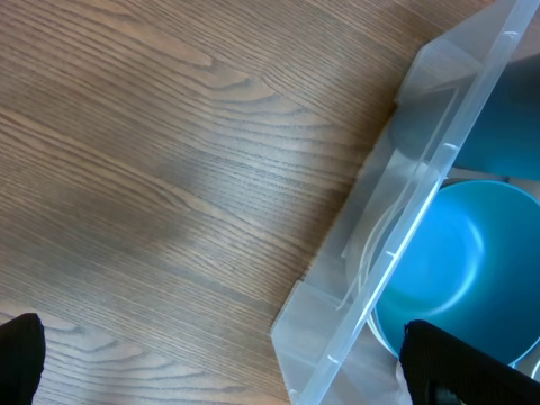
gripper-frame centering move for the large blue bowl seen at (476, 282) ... right 24.8 cm, down 15.6 cm
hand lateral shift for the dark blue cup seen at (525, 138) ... right 17.9 cm
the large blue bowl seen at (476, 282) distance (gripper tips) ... 36.5 cm
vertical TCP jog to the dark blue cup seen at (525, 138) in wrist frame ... up 1.2 cm
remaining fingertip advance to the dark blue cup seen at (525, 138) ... 14.0 cm
